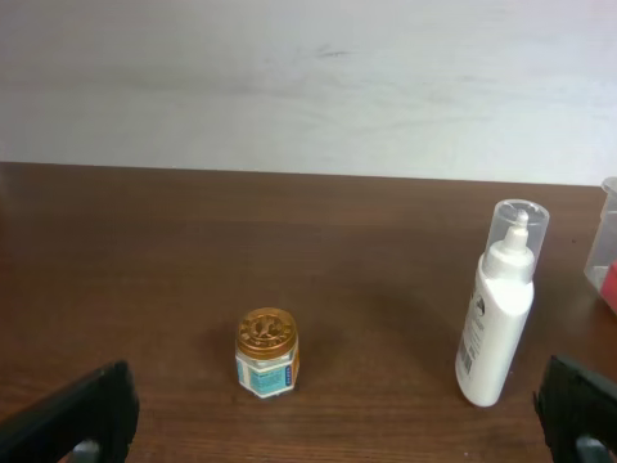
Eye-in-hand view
In the real world, the longest dimension of the jar is about 6.0 cm.
The width across the jar works out to 4.0 cm.
A string stretched from the white bottle at pixel (501, 296) to the jar at pixel (268, 358) would measure 14.8 cm.
Side to side, the width of the white bottle is about 3.3 cm.
